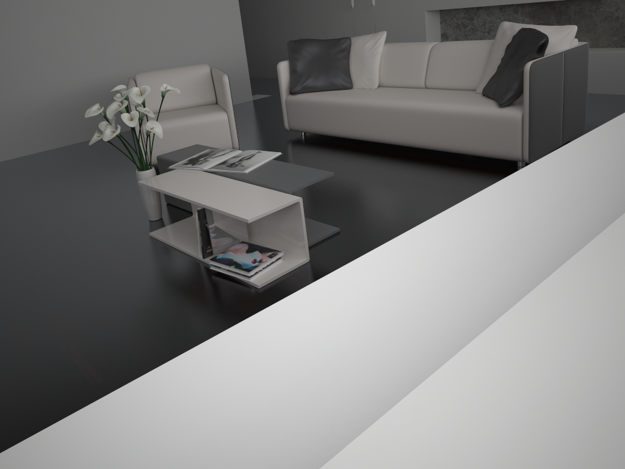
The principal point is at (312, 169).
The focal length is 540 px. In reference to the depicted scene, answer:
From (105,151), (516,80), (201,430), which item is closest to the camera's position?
(201,430)

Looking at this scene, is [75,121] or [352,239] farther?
[75,121]

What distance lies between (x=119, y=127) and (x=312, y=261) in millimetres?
1219

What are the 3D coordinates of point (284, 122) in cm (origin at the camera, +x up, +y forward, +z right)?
(42, 474, -25)

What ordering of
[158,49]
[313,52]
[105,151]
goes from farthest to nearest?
[158,49]
[105,151]
[313,52]

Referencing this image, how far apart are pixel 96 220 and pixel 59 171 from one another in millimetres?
1518

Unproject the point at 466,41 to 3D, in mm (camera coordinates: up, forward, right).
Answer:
(967, 4056, 1159)

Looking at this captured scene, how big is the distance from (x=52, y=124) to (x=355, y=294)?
5.58m

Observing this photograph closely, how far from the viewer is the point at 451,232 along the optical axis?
571 mm

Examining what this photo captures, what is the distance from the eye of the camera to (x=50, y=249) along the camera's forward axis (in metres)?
2.92

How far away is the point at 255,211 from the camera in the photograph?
2.24 metres

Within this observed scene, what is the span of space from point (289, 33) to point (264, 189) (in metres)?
6.06

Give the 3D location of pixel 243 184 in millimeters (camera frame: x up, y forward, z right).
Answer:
(-71, 2601, -332)

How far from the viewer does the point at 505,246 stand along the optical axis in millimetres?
530

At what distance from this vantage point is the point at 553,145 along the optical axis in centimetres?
339

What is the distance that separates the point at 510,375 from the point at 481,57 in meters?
3.90

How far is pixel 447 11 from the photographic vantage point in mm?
6353

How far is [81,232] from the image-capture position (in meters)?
3.11

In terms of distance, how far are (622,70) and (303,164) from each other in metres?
3.14

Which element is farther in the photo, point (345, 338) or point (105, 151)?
point (105, 151)

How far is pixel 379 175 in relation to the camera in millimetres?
3491

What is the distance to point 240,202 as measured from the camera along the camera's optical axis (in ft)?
7.77

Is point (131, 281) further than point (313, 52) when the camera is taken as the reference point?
No
